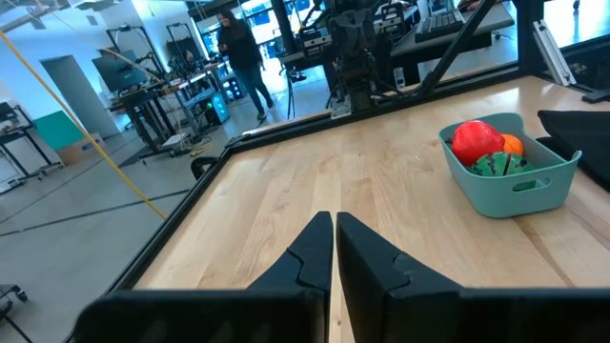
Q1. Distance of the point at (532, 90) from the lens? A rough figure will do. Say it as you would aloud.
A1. fifty-nine centimetres

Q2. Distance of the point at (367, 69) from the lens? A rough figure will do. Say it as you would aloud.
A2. seventy centimetres

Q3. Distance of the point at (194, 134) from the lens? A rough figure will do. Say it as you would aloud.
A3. four hundred seventy-one centimetres

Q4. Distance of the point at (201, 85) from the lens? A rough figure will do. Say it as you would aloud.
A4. four hundred eighty-eight centimetres

